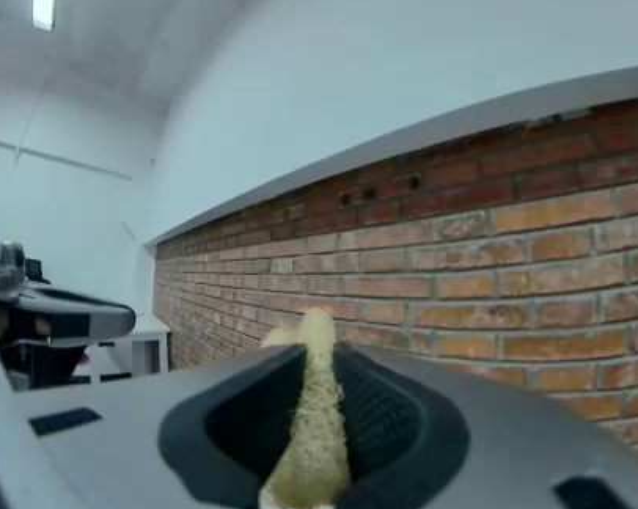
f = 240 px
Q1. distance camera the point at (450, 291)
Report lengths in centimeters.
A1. around 43.4 cm

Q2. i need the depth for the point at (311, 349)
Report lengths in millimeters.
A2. around 115 mm

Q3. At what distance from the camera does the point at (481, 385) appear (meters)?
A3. around 0.066 m

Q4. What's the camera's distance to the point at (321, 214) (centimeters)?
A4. around 67.7 cm

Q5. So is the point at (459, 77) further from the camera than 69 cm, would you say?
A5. nope

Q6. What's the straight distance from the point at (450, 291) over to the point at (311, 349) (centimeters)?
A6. around 41.2 cm

